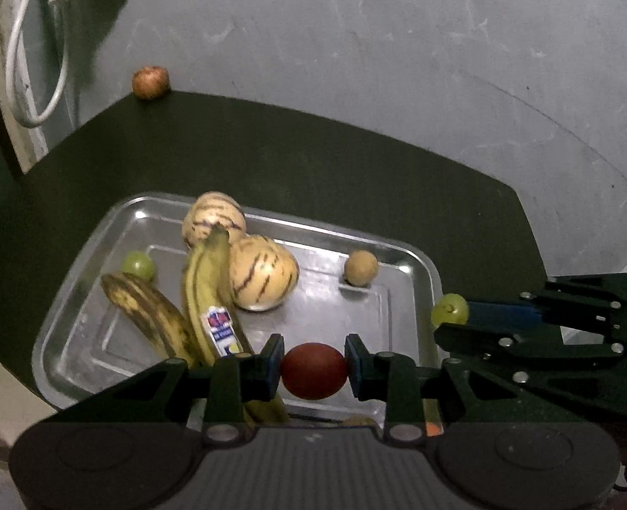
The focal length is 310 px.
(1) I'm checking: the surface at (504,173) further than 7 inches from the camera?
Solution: yep
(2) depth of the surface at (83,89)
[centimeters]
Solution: about 46 centimeters
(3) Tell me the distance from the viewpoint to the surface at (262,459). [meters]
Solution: about 0.05 meters
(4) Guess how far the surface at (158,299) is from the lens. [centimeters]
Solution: about 18 centimeters
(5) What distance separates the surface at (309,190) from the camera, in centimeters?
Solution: about 32 centimeters
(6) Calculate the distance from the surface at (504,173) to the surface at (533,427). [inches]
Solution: about 20 inches
